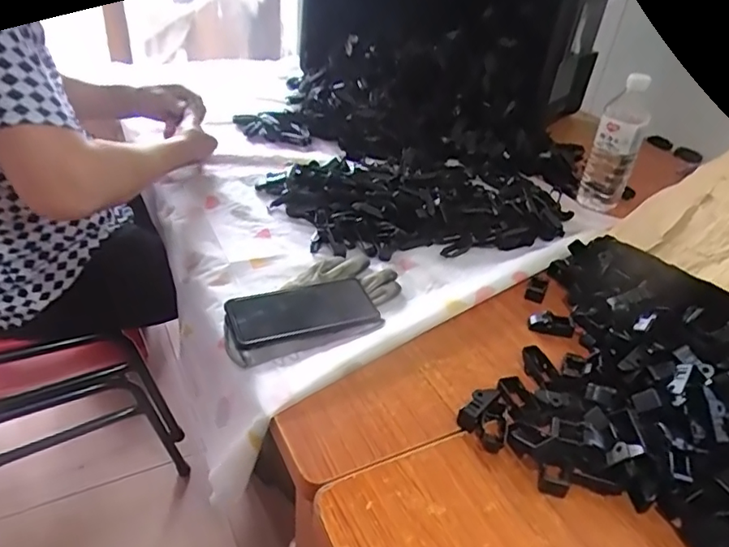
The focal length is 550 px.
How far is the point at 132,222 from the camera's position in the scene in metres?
0.92

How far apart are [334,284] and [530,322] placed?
232 millimetres

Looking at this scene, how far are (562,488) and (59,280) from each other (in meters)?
0.70

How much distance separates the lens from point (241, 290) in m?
0.66

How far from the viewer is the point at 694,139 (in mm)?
1291

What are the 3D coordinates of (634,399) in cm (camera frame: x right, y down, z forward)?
(24.2, 11.3, 49.5)

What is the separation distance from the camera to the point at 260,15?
2105 mm

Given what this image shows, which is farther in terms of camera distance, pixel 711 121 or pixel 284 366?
pixel 711 121

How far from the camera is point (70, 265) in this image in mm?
787

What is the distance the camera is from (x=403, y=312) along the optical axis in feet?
2.07

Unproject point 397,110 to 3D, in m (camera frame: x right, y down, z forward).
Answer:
(0.064, -0.317, 1.076)

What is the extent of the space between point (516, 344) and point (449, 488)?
0.22m

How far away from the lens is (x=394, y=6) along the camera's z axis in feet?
3.54

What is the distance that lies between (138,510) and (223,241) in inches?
25.28

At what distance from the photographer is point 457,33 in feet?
3.46

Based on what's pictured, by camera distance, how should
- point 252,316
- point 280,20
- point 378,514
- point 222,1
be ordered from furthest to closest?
point 280,20 → point 222,1 → point 252,316 → point 378,514

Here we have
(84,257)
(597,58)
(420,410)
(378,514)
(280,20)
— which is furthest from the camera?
(280,20)

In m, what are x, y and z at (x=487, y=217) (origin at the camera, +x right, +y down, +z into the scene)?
(0.180, -0.081, 0.807)

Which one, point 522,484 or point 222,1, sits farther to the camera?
point 222,1

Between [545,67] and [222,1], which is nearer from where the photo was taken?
[545,67]

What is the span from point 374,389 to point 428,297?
16.7cm

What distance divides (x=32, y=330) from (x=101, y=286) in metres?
0.12

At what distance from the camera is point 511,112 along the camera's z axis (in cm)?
103.4
